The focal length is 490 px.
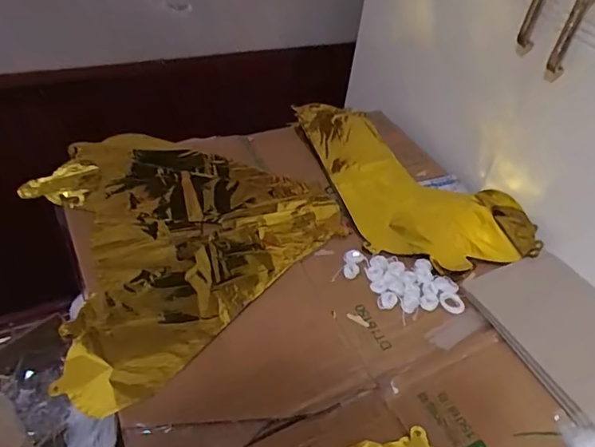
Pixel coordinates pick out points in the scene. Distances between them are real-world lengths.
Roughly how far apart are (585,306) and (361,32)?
75.3cm

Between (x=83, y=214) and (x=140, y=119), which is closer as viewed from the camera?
(x=83, y=214)

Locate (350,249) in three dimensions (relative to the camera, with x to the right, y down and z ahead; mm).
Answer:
(70, 34, 651)

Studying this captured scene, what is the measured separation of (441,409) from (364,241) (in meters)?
0.23

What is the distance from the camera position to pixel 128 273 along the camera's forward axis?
0.59 meters

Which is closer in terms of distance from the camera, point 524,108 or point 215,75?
point 524,108

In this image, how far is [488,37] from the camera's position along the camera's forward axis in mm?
974

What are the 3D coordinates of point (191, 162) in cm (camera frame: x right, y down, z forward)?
(-16.4, -9.4, 75.9)

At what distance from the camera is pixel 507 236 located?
0.73 metres

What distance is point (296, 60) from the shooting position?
1148mm

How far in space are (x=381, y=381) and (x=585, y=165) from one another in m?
0.38

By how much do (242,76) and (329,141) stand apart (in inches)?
16.23

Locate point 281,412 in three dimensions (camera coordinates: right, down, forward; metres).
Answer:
(-0.016, 0.187, 0.489)

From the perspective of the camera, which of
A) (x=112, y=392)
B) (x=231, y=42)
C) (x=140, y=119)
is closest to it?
(x=112, y=392)

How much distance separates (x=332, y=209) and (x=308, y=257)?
9.8 centimetres

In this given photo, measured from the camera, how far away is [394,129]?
0.95 m

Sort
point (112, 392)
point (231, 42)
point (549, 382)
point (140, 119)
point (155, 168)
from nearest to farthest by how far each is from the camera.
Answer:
point (112, 392)
point (549, 382)
point (155, 168)
point (231, 42)
point (140, 119)

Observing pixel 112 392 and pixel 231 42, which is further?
pixel 231 42

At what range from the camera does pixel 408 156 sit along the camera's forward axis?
83.1 cm

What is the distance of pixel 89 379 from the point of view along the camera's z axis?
0.50 metres

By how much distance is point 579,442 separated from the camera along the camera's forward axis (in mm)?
487

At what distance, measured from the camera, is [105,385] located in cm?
49.2

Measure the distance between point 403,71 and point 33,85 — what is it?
83.4 cm
